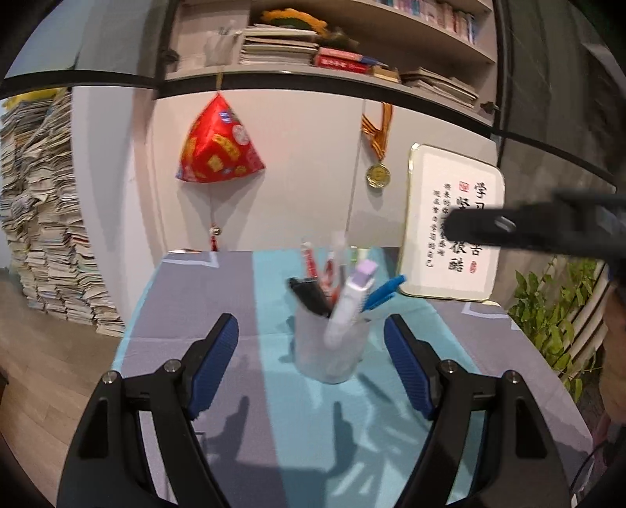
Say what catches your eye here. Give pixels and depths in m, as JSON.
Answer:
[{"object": "lilac cap", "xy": [365, 269], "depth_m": 0.158}, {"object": "translucent plastic pen cup", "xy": [331, 344], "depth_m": 0.186}, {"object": "blue pen", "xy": [384, 292], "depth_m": 0.176}, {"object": "black marker", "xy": [309, 297], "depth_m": 0.169}]

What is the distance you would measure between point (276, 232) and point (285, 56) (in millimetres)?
483

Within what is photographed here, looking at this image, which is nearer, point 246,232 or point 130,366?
point 130,366

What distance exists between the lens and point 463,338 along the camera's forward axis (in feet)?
0.90

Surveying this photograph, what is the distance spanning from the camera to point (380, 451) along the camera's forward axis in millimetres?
154

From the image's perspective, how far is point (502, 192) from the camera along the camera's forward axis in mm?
320

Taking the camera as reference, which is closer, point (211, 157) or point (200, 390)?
point (200, 390)

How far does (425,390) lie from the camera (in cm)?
6.6

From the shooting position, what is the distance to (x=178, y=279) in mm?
329

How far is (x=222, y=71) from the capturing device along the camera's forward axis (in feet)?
1.34

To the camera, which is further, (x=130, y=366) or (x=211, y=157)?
(x=211, y=157)

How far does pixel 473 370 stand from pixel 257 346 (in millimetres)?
268

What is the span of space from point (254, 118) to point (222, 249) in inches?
14.17

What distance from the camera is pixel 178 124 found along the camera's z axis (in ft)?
1.44

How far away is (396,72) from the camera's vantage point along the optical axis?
0.60 metres

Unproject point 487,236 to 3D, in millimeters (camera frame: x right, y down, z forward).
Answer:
(82, -9, 92)

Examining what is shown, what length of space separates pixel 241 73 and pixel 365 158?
0.38 m

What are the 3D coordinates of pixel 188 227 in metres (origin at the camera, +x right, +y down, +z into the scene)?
(-0.341, -0.074, 0.584)
